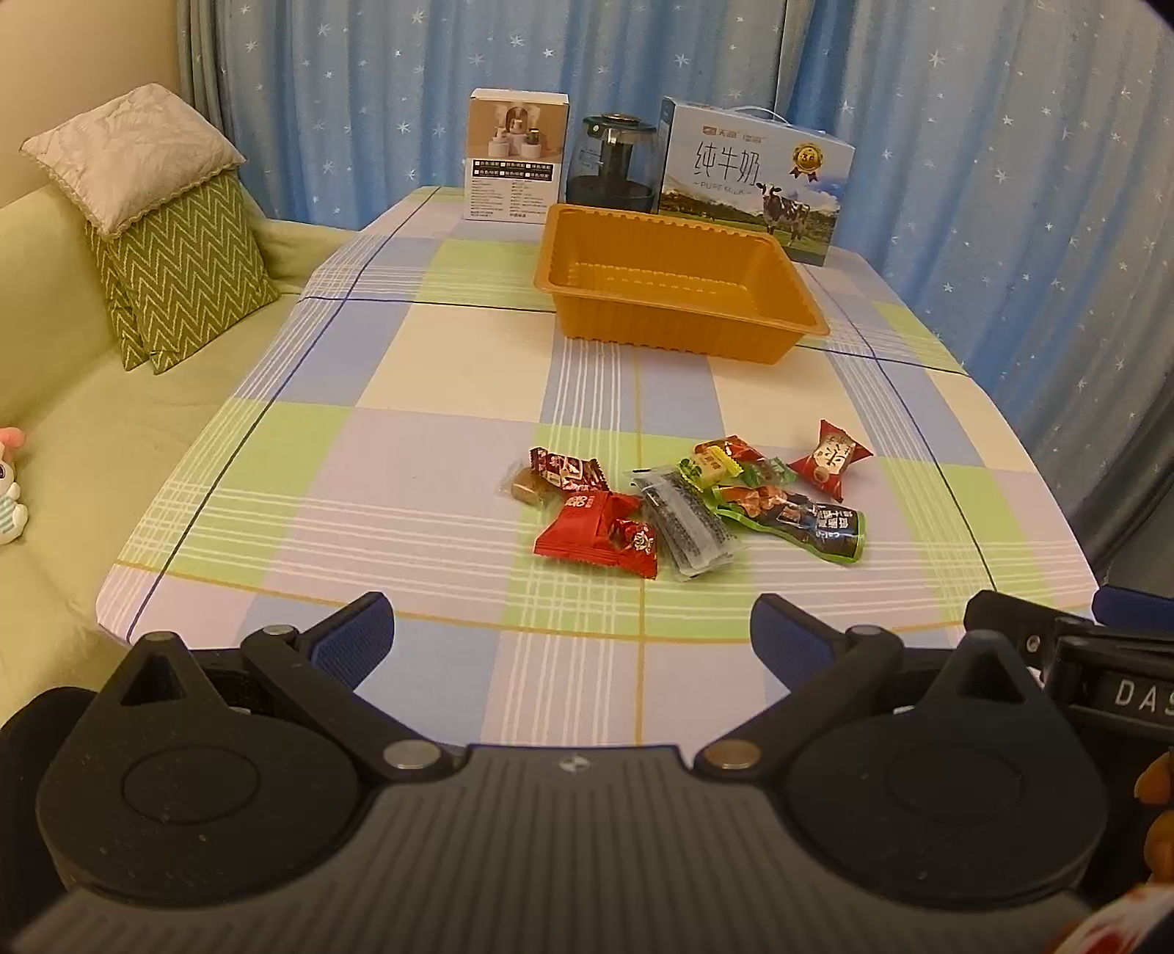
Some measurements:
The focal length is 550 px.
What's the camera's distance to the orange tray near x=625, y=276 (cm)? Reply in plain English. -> From the lens, the orange tray near x=625, y=276 is about 60.8 centimeters away.
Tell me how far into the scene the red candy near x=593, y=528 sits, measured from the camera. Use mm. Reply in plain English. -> The red candy near x=593, y=528 has a depth from the camera of 315 millimeters.
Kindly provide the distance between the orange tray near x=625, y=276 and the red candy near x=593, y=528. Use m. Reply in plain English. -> The real-world distance between the orange tray near x=625, y=276 and the red candy near x=593, y=528 is approximately 0.391 meters.
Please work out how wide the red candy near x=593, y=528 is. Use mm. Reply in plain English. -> The estimated width of the red candy near x=593, y=528 is 60 millimeters.
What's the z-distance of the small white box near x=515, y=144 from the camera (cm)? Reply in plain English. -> The small white box near x=515, y=144 is at a depth of 65.1 centimeters.
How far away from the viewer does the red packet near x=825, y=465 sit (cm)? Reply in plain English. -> The range from the camera to the red packet near x=825, y=465 is 37.9 centimeters.
